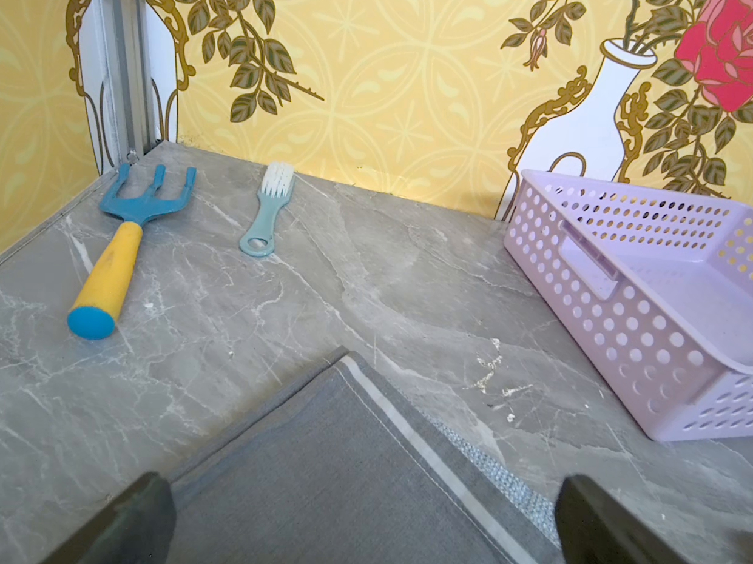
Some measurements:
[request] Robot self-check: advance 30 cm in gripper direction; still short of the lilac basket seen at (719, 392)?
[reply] No.
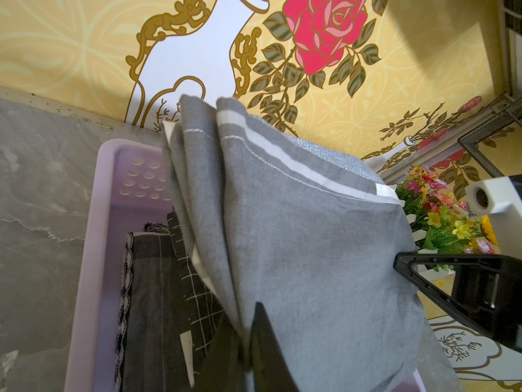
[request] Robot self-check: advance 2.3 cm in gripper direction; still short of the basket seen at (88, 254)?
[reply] Yes.
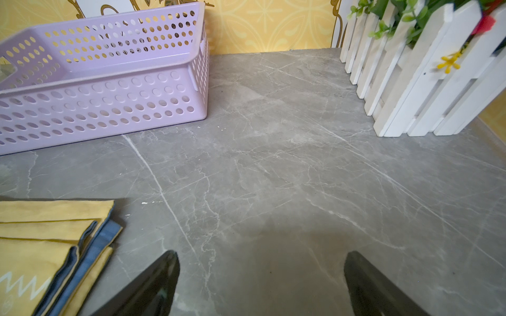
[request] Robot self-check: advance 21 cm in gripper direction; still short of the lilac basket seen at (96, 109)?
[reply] No.
